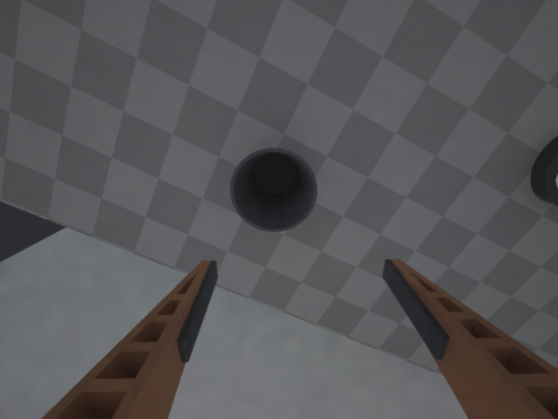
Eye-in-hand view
Input: How far is the cup at pixel 273,189 located from the point at 211,38? Measure in mm. Number only.
Output: 161
Input: dist the point at 399,151 to the point at 241,326? Measure in mm. Number only.
Output: 655
Input: Compute the depth of the point at 241,326 in camera coordinates. Measure in mm. Number only.
Output: 732
Input: Determine the distance from the point at 371,2 to the point at 437,236. Measure in mm. Number only.
Output: 265
Input: Are the camera and the cup at pixel 273,189 separated by more than 100 millimetres?
Output: Yes
Input: Need the closer of the point at 216,239 and the point at 211,38 to the camera.
Output: point at 211,38
Input: distance from camera to the point at 218,102? Measure in mm. Number only.
Output: 262
Input: In terms of distance from the camera, does the point at 371,2 exceed the point at 437,236?
Output: No
